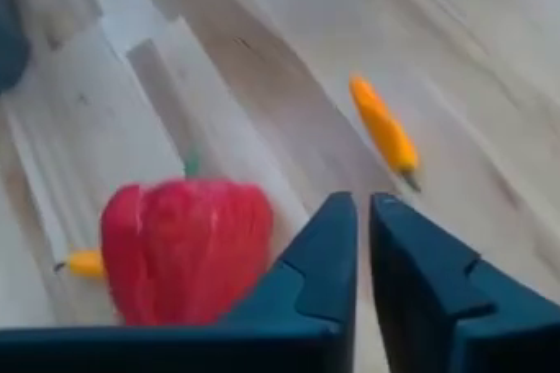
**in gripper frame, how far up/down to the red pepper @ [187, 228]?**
Move the gripper 59 mm down.

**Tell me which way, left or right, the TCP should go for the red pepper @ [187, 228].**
From what I can see, left.

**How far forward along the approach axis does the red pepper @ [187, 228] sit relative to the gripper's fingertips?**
Estimated 90 mm.

